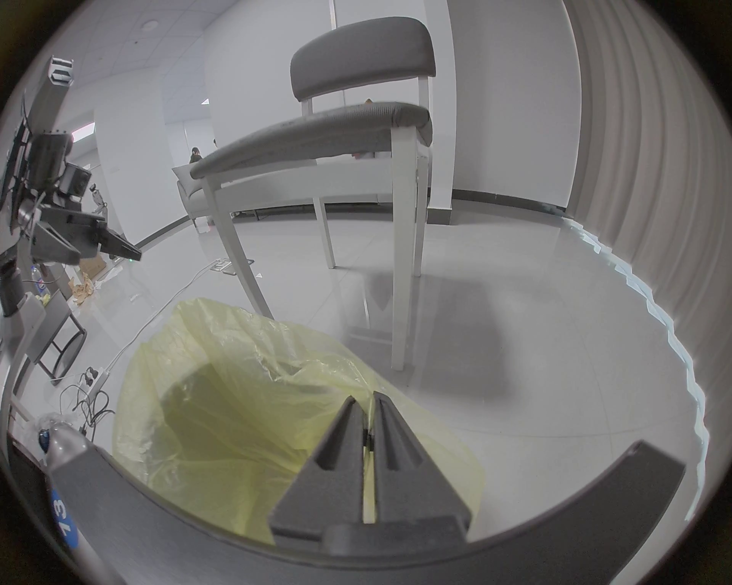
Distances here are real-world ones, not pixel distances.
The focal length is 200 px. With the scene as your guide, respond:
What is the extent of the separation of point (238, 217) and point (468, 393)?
2.484 m

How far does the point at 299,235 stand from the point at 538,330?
3.977 ft

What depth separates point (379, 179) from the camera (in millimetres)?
198

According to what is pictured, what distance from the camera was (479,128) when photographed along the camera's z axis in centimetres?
111.4

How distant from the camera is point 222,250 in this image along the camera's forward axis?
1106mm

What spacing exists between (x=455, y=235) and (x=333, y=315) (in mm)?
768

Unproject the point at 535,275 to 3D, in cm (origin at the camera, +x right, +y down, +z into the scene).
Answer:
(66.5, -7.0, 62.6)

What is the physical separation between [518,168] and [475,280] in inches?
55.02

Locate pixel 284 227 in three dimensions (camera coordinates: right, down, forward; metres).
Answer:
(-0.583, -0.474, 1.309)

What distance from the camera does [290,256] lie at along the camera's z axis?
910mm

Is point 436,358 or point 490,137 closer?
point 436,358

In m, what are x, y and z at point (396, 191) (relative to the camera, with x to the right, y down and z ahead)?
(0.033, -0.112, 0.200)

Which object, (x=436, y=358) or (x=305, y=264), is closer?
(x=436, y=358)

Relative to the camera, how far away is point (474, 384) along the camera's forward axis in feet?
1.177

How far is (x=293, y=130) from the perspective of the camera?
0.534 feet

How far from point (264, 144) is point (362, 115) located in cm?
12.0

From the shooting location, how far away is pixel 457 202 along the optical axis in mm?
1466

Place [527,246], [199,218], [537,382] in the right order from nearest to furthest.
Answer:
[537,382] < [527,246] < [199,218]

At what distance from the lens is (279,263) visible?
86.1 cm

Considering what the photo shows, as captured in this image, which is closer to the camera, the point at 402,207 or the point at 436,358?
the point at 402,207

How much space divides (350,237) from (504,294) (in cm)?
75.9

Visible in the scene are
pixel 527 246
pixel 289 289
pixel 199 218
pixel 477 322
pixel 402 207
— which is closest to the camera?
pixel 402 207

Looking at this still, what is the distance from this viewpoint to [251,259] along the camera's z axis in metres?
0.934
